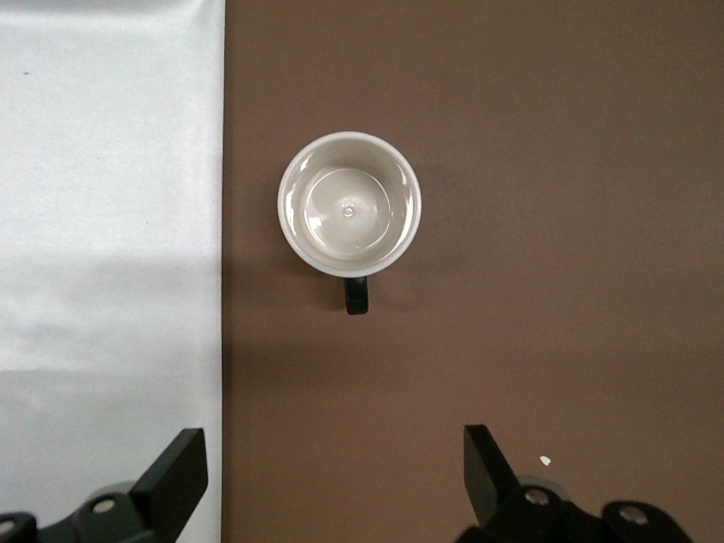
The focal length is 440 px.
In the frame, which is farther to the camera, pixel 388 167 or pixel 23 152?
pixel 23 152

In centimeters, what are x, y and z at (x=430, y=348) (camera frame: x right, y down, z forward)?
(5.8, 6.7, 38.7)

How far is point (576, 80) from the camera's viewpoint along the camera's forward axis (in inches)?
14.65

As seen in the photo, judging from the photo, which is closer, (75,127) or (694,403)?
(75,127)

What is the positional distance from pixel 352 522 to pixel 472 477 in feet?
1.021

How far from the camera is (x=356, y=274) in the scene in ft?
0.983

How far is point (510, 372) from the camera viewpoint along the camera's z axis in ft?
1.286

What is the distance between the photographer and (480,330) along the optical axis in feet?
1.271

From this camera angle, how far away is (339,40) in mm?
361

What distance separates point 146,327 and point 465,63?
35.1 centimetres

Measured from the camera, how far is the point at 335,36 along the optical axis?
1.183 feet

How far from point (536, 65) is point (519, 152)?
0.074m

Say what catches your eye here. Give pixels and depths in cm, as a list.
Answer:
- white mug (348,204): 37.1 cm

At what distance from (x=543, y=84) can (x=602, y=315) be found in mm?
209

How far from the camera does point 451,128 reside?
1.218 ft

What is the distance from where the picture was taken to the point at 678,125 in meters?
0.379

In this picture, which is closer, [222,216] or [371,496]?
[222,216]

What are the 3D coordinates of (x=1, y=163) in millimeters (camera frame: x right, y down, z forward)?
(-297, -90, 355)
